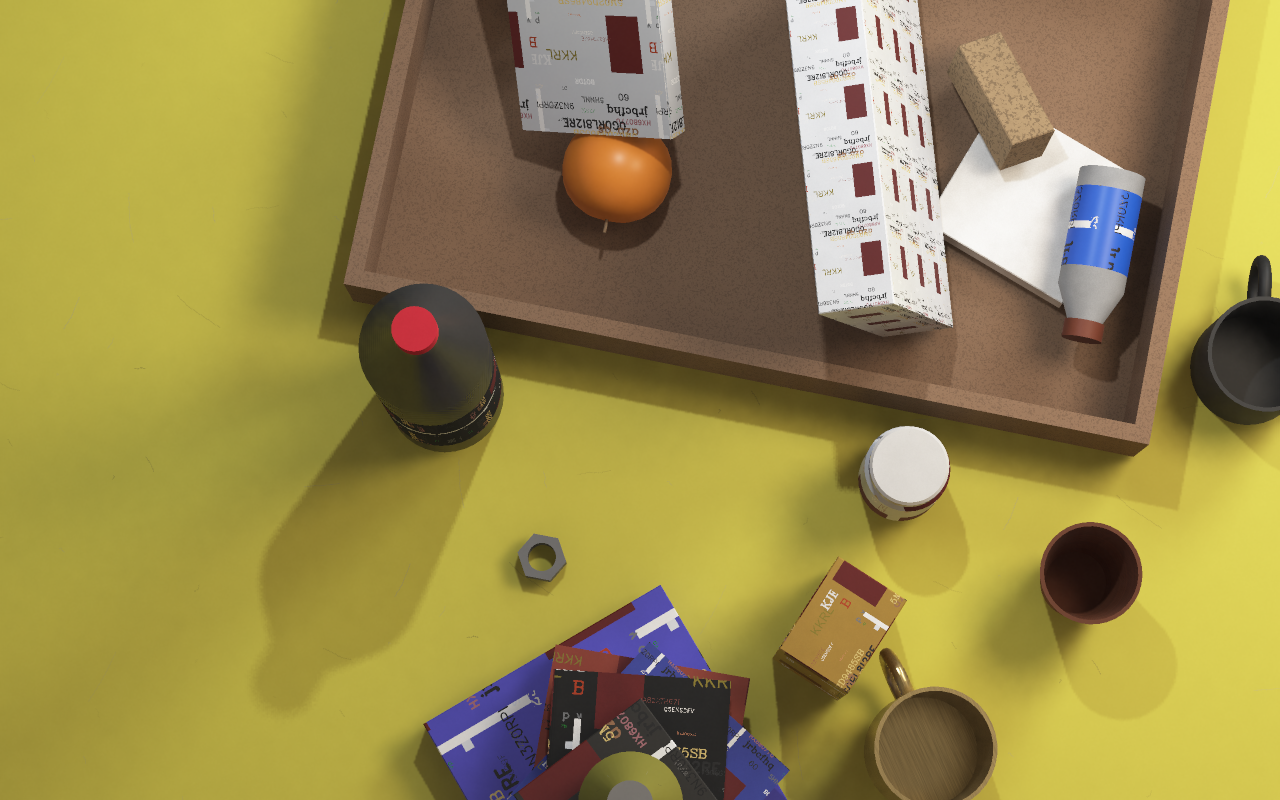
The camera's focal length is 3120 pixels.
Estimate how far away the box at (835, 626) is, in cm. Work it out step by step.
Actual span ≈ 5.8 cm
Endpoints: (805, 607), (873, 651)
Apparent span = √((873 - 805)² + (651 - 607)²) = 81 px
Distance = focal length × actual span / apparent span = 3120 × 5.8 / 81 = 223.4 cm
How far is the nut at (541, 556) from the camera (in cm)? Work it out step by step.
Actual span ≈ 3.7 cm
Endpoints: (534, 534), (550, 581)
Apparent span = √((550 - 534)² + (581 - 534)²) = 50 px
Distance = focal length × actual span / apparent span = 3120 × 3.7 / 50 = 230.9 cm
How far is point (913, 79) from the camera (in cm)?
230.6
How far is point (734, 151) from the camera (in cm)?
237.5
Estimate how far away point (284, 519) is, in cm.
234.2
